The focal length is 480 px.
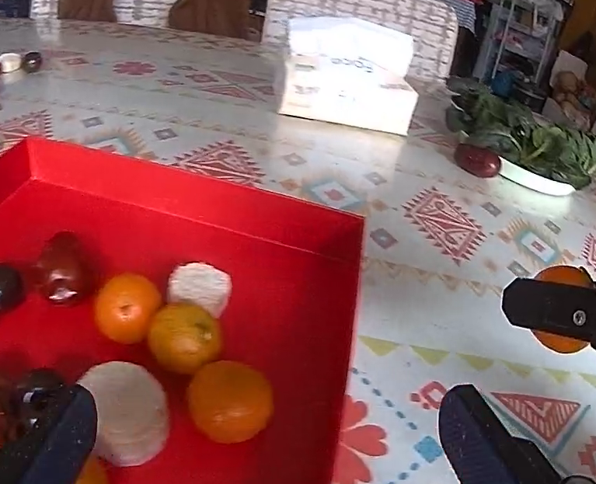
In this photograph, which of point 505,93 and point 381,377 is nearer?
point 381,377

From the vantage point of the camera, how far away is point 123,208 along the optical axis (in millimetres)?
297

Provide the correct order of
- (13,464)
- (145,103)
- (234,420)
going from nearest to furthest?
(13,464) < (234,420) < (145,103)

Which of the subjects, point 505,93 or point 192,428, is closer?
point 192,428

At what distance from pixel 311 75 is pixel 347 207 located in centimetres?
16.5

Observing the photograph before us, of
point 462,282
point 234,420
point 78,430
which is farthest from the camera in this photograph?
point 462,282

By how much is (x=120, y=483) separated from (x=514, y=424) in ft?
0.65

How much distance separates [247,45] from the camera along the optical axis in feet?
2.27

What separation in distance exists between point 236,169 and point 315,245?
0.369ft

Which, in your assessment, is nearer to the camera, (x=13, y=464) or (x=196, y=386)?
(x=13, y=464)

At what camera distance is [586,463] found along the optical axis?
0.21 metres

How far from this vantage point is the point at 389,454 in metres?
0.20

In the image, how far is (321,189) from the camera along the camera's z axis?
375mm

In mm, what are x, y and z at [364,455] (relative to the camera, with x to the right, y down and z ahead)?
(31, 95, 197)

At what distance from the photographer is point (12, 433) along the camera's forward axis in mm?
147

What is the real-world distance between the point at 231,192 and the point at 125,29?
0.55 metres

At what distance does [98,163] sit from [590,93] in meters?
3.71

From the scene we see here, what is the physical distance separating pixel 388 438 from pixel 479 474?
131 millimetres

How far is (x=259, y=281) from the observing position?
27.1 centimetres

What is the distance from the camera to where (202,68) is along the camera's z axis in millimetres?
563

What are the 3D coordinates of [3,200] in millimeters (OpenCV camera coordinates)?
(-196, -29, 275)

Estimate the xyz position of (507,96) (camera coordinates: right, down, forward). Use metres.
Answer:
(1.758, -1.213, 3.593)

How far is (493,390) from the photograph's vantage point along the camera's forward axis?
24.3 cm
